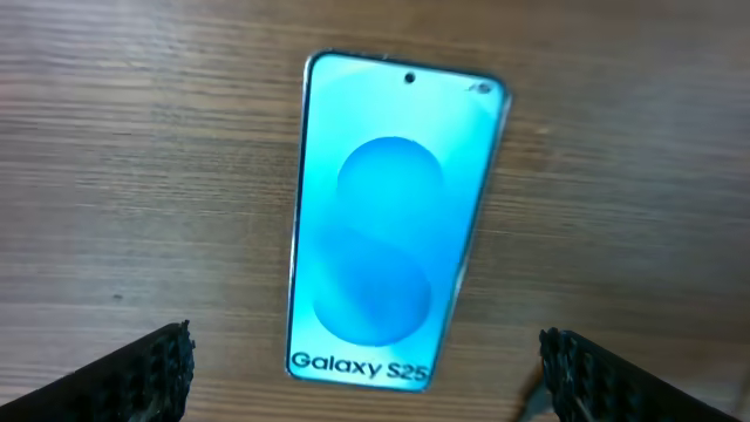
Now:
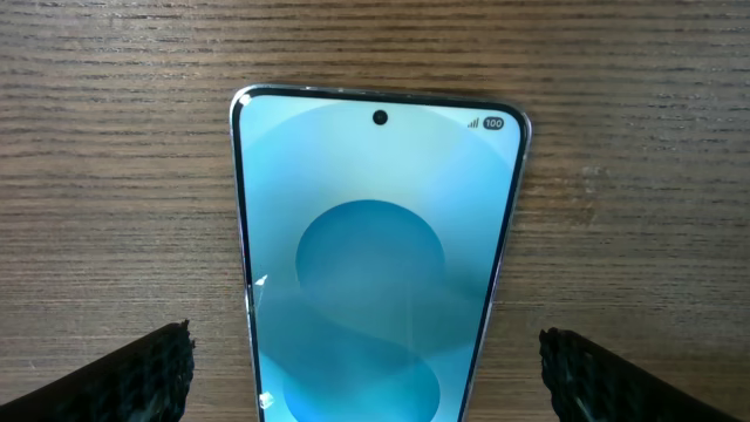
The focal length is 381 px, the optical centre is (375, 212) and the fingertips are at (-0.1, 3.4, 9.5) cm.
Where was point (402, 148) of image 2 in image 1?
[421, 102]
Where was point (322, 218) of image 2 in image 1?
[361, 149]
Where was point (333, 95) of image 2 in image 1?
[379, 59]
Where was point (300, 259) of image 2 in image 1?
[340, 180]
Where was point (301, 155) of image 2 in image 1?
[353, 100]
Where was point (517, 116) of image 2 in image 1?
[501, 84]
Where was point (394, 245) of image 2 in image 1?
[409, 172]
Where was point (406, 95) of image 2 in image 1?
[429, 63]
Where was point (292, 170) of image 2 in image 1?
[345, 111]
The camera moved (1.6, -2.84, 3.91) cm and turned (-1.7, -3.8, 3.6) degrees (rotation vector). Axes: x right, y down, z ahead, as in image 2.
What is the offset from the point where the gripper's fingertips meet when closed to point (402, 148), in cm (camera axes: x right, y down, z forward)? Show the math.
Match in image 1: (421, 102)
Lens distortion: small
Corrected for the turn = (421, 102) rotated by (1.7, 3.8, -3.6) degrees = (440, 85)
Disparity in y = 85 - 148 = -63 px
Pixels from centre = 85 - 212 = -127 px
Depth = (focal length * move down - pixels from centre * move ahead) / disparity = (381 * (-2.84) - (-127) * 3.91) / (-63) = (-1082.04 - (-496.57)) / (-63) = -585.47 / (-63) = 9.3 cm
Right of the camera = (x - centre x) * depth / focal length = (402 - 375) * 9.3 / 381 = 0.7 cm
Down from the camera = (y - centre y) * depth / focal length = (148 - 212) * 9.3 / 381 = -1.6 cm
Offset = (right, down, depth) - fingertips = (0.7, -1.6, 9.3) - (-0.1, 3.4, 9.5) = (0.8, -5.0, -0.2) cm
Between the fingers? no
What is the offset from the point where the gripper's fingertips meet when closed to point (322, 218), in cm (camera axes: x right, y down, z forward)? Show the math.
Match in image 1: (361, 149)
Lens distortion: small
Corrected for the turn = (361, 149) rotated by (1.7, 3.8, -3.6) degrees = (382, 138)
Disparity in y = 138 - 218 = -80 px
Pixels from centre = 138 - 212 = -74 px
Depth = (focal length * move down - pixels from centre * move ahead) / disparity = (381 * (-2.84) - (-74) * 3.91) / (-80) = (-1082.04 - (-289.34)) / (-80) = -792.7 / (-80) = 9.9 cm
Right of the camera = (x - centre x) * depth / focal length = (322 - 375) * 9.9 / 381 = -1.4 cm
Down from the camera = (y - centre y) * depth / focal length = (218 - 212) * 9.9 / 381 = 0.2 cm
Offset = (right, down, depth) - fingertips = (-1.4, 0.2, 9.9) - (-0.1, 3.4, 9.5) = (-1.3, -3.2, 0.4) cm
Between the fingers? no
